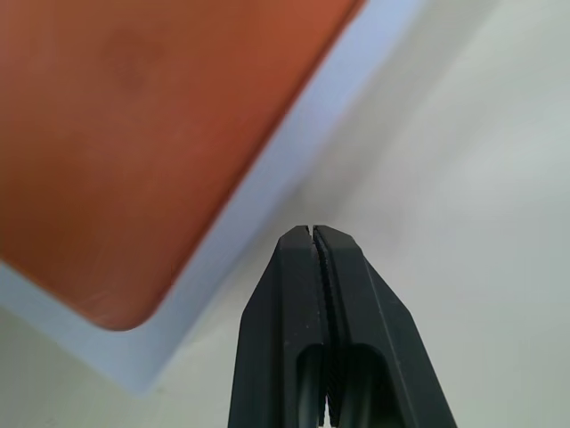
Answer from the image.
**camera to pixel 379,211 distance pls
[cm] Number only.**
11.9

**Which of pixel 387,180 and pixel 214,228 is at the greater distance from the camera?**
pixel 387,180

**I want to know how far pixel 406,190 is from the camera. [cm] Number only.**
11.9

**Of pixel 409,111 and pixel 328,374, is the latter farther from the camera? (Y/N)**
N

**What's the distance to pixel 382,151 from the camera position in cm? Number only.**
11.6

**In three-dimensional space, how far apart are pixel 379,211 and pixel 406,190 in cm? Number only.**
1.2

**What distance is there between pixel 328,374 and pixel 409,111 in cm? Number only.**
9.0

